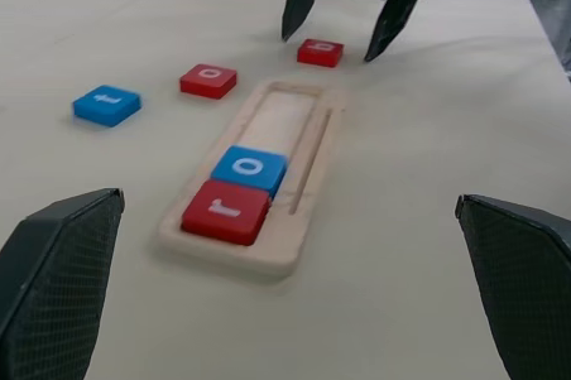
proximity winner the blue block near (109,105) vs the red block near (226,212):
red block
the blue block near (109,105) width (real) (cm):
4
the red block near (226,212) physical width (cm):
3
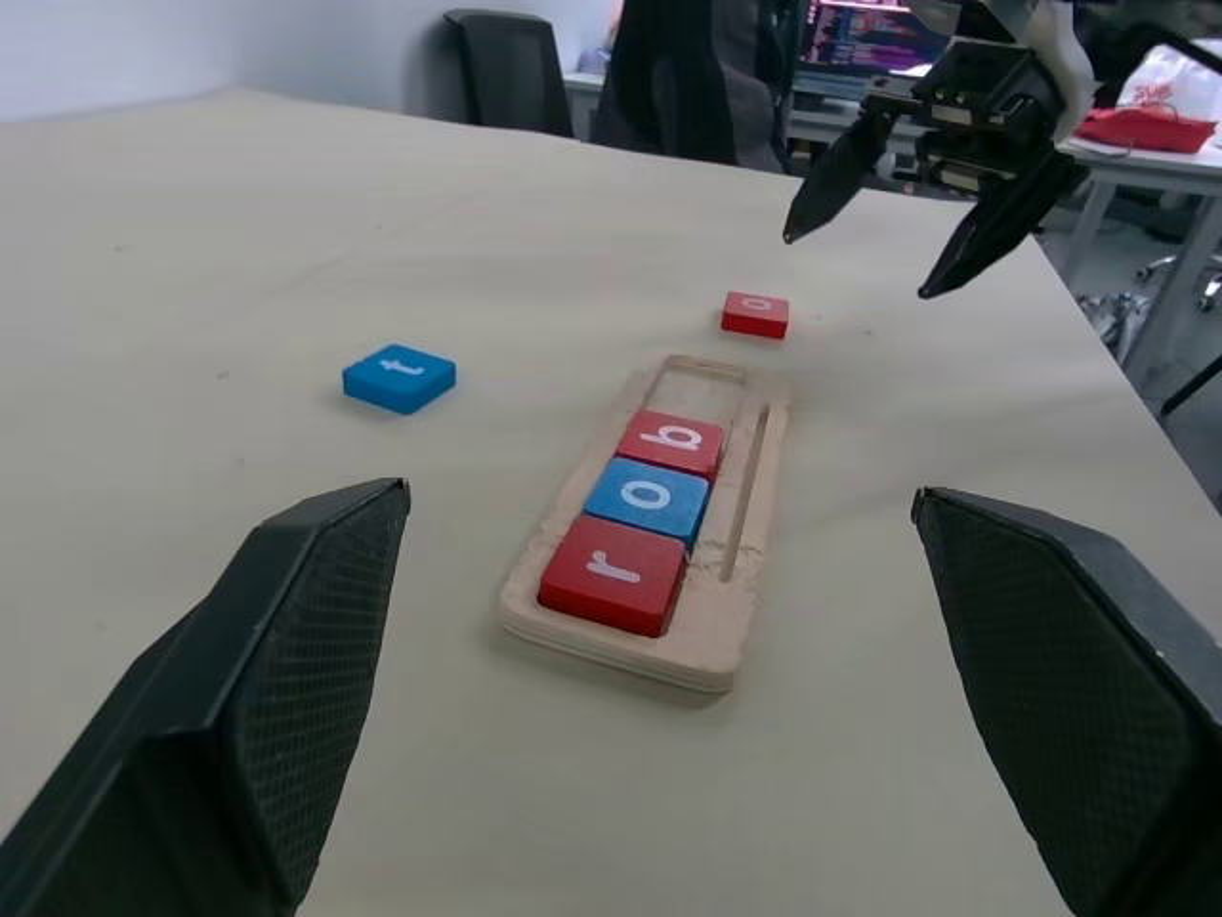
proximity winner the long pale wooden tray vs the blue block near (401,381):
long pale wooden tray
